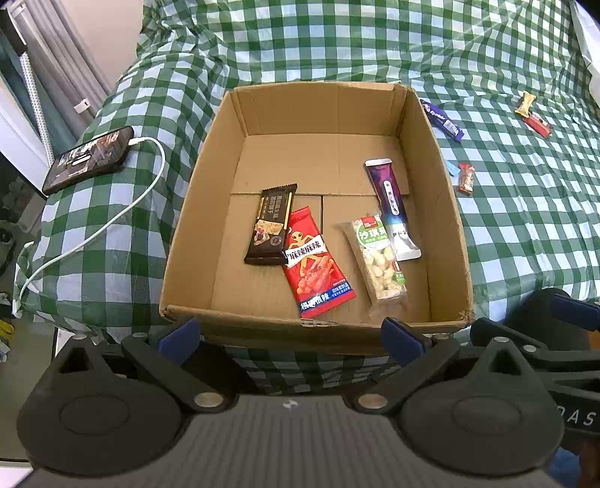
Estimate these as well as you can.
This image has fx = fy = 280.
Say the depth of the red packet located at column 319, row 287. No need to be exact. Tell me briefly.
Roughly 32 centimeters.

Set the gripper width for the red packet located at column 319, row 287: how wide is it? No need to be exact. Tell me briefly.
Around 6 centimeters, I'd say.

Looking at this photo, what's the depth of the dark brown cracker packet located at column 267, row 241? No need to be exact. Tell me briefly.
Roughly 33 centimeters.

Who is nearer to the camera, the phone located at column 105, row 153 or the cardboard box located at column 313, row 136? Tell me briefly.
Pretty sure it's the phone.

